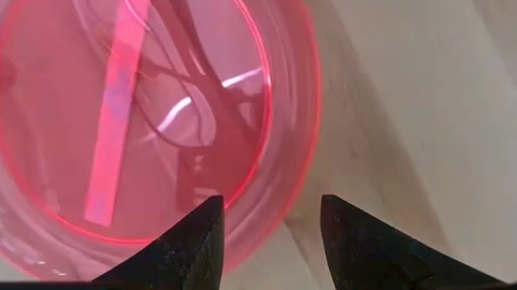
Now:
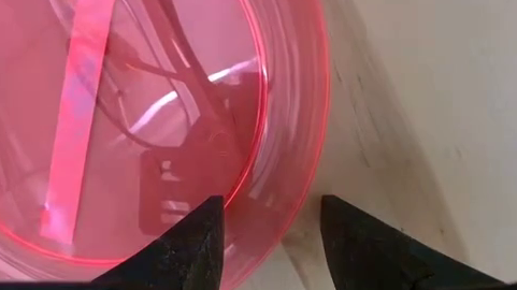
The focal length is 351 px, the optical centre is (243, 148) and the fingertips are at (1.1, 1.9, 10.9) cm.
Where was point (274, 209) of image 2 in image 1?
[278, 195]
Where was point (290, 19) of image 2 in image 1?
[288, 35]
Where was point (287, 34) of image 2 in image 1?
[284, 46]
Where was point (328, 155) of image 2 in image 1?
[323, 150]
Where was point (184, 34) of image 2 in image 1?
[201, 47]
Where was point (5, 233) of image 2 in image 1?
[55, 218]
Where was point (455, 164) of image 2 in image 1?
[431, 158]
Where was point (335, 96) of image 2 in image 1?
[326, 97]
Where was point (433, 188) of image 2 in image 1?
[414, 179]
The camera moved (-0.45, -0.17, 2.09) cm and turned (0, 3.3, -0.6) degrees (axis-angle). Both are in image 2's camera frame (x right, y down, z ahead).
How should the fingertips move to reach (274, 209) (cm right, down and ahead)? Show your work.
Match in image 1: (278, 195)
Lens distortion: small
Corrected for the turn = (278, 195) rotated by (0, -3.3, 0.6) degrees = (257, 195)
Shift in x = 257 - 274 = -17 px
Pixels from centre = 257 - 243 = 14 px
Depth = (focal length · move right - pixels from centre · move ahead) / shift = (351 · (-0.45) - 14 · 2.09) / (-17) = (-157.95 - 29.26) / (-17) = -187.21 / (-17) = 11.0 cm
Right of the camera = (x - centre x) · depth / focal length = (274 - 243) · 11.0 / 351 = 1.0 cm
Down from the camera = (y - centre y) · depth / focal length = (209 - 148) · 11.0 / 351 = 1.9 cm
Offset = (right, down, depth) - fingertips = (1.0, 1.9, 11.0) - (1.1, 1.9, 10.9) = (-0.1, 0.0, 0.1) cm
Between the fingers? yes
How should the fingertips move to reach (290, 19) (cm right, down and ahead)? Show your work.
Match in image 1: (288, 35)
Lens distortion: small
Corrected for the turn = (288, 35) rotated by (0, -3.3, 0.6) degrees = (269, 36)
Shift in x = 269 - 290 = -21 px
Pixels from centre = 269 - 243 = 26 px
Depth = (focal length · move right - pixels from centre · move ahead) / shift = (351 · (-0.45) - 26 · 2.09) / (-21) = (-157.95 - 54.34) / (-21) = -212.29 / (-21) = 10.1 cm
Right of the camera = (x - centre x) · depth / focal length = (290 - 243) · 10.1 / 351 = 1.4 cm
Down from the camera = (y - centre y) · depth / focal length = (19 - 148) · 10.1 / 351 = -3.7 cm
Offset = (right, down, depth) - fingertips = (1.4, -3.7, 10.1) - (1.1, 1.9, 10.9) = (0.3, -5.6, -0.8) cm
Between the fingers? no
